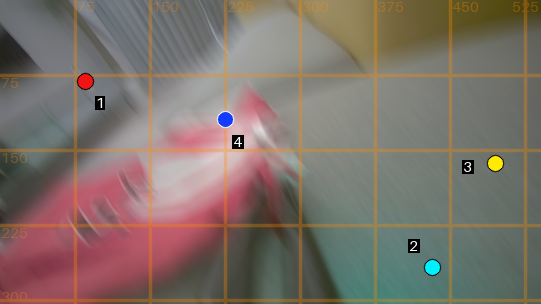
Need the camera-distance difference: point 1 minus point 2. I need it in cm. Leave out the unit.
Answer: 240.4
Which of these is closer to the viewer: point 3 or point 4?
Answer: point 3
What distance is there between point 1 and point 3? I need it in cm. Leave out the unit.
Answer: 357.2
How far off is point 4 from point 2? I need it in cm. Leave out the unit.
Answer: 25.3
